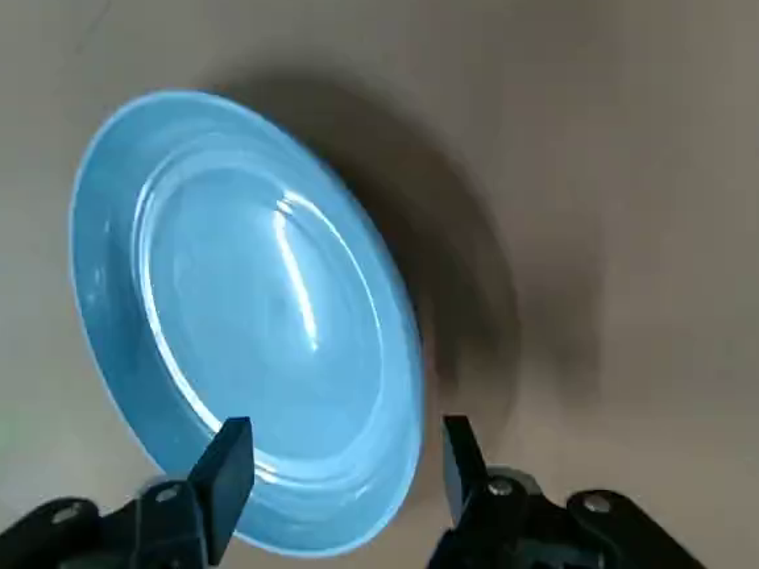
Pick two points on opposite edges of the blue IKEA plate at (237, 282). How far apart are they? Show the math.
Real size ≈ 17.8 cm
Opposite edges: (137, 98), (360, 544)
Size in pixels = sqrt((360 - 137)^2 + (544 - 98)^2) = 499 px
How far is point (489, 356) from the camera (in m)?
0.17
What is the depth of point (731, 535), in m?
0.14
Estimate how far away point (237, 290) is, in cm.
20.8
